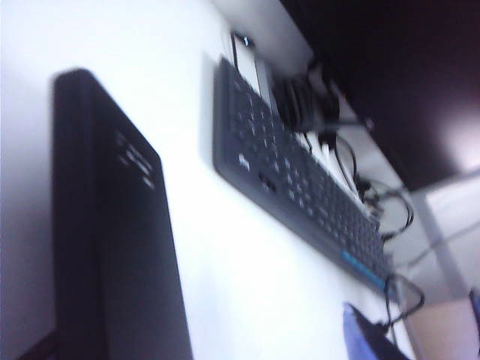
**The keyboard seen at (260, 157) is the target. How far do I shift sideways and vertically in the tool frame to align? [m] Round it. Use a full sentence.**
It's 0.02 metres right and 0.04 metres down in the gripper's frame.

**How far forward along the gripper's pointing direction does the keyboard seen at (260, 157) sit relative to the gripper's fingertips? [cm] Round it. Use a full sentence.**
Along where the gripper points, the separation between its tips and the keyboard seen at (260, 157) is 18 centimetres.

